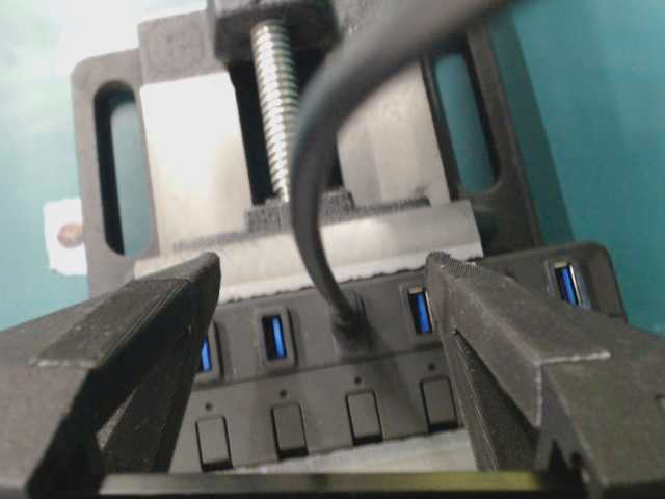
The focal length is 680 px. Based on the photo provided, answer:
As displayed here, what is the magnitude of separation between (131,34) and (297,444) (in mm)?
183

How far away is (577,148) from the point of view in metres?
0.255

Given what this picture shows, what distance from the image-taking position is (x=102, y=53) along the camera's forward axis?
0.868 feet

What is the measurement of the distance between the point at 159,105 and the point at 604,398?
0.194m

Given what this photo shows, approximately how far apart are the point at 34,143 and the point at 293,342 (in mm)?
149

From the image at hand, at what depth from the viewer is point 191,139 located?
0.232 metres

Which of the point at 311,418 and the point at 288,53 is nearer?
the point at 311,418

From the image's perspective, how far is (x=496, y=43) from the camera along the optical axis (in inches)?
10.47

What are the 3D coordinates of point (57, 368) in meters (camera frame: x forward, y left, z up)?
(0.085, 0.034, -0.014)

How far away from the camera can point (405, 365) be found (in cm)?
18.7

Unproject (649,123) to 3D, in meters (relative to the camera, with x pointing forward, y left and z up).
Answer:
(0.255, -0.122, 0.051)

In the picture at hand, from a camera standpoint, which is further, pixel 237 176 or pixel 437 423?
pixel 237 176

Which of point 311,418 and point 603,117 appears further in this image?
point 603,117

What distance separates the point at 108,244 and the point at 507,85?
0.163 meters

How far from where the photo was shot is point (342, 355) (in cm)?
18.7

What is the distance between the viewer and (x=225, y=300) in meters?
0.195

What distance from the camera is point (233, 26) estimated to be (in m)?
0.225

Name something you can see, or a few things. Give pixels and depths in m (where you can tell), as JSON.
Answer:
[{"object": "fixed hub", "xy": [343, 399], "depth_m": 0.186}, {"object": "USB plug", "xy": [352, 321]}]
